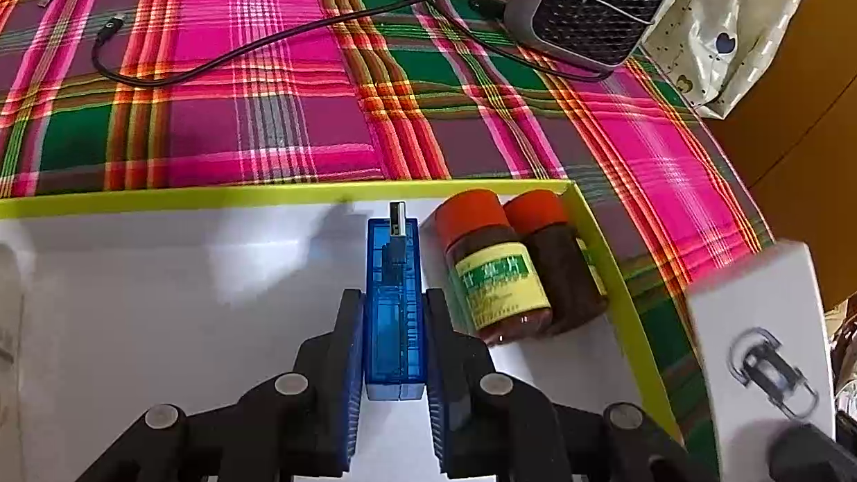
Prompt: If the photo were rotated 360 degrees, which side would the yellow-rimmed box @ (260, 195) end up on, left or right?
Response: left

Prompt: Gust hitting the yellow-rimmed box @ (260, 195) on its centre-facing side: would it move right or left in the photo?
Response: left

